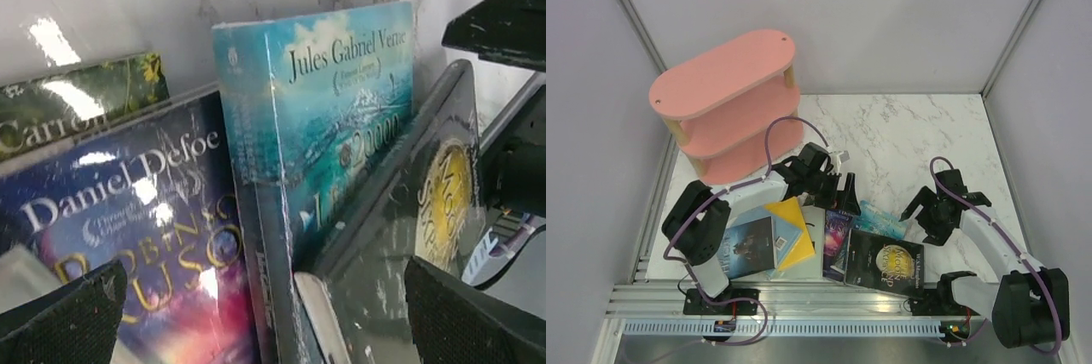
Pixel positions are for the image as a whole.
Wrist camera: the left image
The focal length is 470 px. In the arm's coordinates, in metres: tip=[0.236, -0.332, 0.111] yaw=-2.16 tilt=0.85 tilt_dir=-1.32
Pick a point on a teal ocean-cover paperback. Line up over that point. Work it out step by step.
Teal ocean-cover paperback: at (338, 156)
Going straight down, the gripper lands at: (170, 214)
Offset right in the image ≈ 0.081 m
Offset up in the image ≈ 0.018 m
Image right, in the arm's axes = (cos(yaw), sin(yaw)) = (cos(-2.16), sin(-2.16)) = (-0.556, -0.831)
Image up, in the arm's axes = (-sin(yaw), cos(yaw)) = (0.831, -0.556)
Move = offset right * image right + offset up * image up = 0.081 * (-0.556, -0.831) + 0.018 * (0.831, -0.556) = (-0.030, -0.077) m
Goal = tip + move = (0.236, -0.332) + (-0.030, -0.077) = (0.206, -0.409) m
Distance to move = sqrt((-0.030)^2 + (-0.077)^2) = 0.083 m
Lined up before moving (within 0.02 m)? 0.083 >= 0.02, so no
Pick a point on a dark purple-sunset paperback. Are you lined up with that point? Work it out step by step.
Dark purple-sunset paperback: at (159, 263)
Going straight down, the gripper lands at: (170, 214)
Offset right in the image ≈ -0.006 m
Offset up in the image ≈ -0.021 m
Image right, in the arm's axes = (cos(yaw), sin(yaw)) = (cos(-2.16), sin(-2.16)) = (-0.556, -0.831)
Image up, in the arm's axes = (-sin(yaw), cos(yaw)) = (0.831, -0.556)
Move = offset right * image right + offset up * image up = -0.006 * (-0.556, -0.831) + (-0.021) * (0.831, -0.556) = (-0.014, 0.017) m
Goal = tip + move = (0.236, -0.332) + (-0.014, 0.017) = (0.222, -0.315) m
Distance to move = sqrt((-0.014)^2 + 0.017^2) = 0.022 m
Lined up (within 0.02 m)? 0.022 >= 0.02, so no
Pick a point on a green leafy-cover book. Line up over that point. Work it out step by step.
Green leafy-cover book: at (24, 126)
Going straight down, the gripper lands at: (170, 214)
Offset right in the image ≈ -0.050 m
Offset up in the image ≈ 0.040 m
Image right, in the arm's axes = (cos(yaw), sin(yaw)) = (cos(-2.16), sin(-2.16)) = (-0.556, -0.831)
Image up, in the arm's axes = (-sin(yaw), cos(yaw)) = (0.831, -0.556)
Move = offset right * image right + offset up * image up = -0.050 * (-0.556, -0.831) + 0.040 * (0.831, -0.556) = (0.061, 0.019) m
Goal = tip + move = (0.236, -0.332) + (0.061, 0.019) = (0.297, -0.313) m
Distance to move = sqrt(0.061^2 + 0.019^2) = 0.064 m
Lined up before moving (within 0.02 m)? 0.064 >= 0.02, so no
